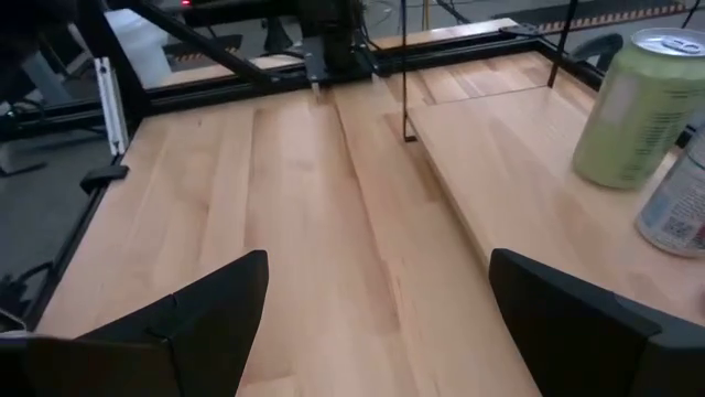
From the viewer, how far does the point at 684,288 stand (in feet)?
0.825

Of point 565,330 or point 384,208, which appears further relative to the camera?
point 384,208

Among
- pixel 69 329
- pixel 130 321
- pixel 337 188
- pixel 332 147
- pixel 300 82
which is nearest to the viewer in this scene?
pixel 130 321

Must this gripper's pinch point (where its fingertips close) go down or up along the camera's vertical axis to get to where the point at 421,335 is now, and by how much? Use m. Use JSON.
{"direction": "down", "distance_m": 0.092}

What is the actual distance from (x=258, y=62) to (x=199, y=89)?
15.3 centimetres

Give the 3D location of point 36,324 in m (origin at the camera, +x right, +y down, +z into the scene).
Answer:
(-0.296, 0.116, 0.333)

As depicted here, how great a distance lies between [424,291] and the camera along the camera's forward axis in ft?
1.055

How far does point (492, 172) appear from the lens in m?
0.360

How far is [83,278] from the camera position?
370 mm

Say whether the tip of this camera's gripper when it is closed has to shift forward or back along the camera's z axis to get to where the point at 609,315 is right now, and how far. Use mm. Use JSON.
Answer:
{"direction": "back", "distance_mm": 46}

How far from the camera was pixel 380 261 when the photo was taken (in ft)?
1.150

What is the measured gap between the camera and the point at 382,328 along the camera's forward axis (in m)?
0.300

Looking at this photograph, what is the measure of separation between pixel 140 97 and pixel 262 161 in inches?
11.35

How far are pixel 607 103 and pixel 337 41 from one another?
43.6 centimetres

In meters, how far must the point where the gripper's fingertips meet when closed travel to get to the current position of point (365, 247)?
0.258

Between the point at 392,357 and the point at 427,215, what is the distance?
0.527 feet

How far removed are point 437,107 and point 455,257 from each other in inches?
8.18

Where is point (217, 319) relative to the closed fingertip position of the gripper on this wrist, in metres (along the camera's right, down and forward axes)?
(-0.038, 0.006, -0.035)

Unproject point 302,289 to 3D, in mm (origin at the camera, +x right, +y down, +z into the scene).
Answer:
(-45, 83, 336)

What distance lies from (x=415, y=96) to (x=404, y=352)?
1.386 feet

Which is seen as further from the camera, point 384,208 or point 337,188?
point 337,188

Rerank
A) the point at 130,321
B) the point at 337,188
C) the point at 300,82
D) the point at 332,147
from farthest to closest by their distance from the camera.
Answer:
the point at 300,82
the point at 332,147
the point at 337,188
the point at 130,321

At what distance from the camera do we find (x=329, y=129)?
1.755 feet

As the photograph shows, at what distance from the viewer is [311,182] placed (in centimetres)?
44.8

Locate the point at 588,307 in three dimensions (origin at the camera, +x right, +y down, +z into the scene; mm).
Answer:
(46, 20, 68)

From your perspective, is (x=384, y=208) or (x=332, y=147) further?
(x=332, y=147)

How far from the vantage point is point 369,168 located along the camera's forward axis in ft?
1.501
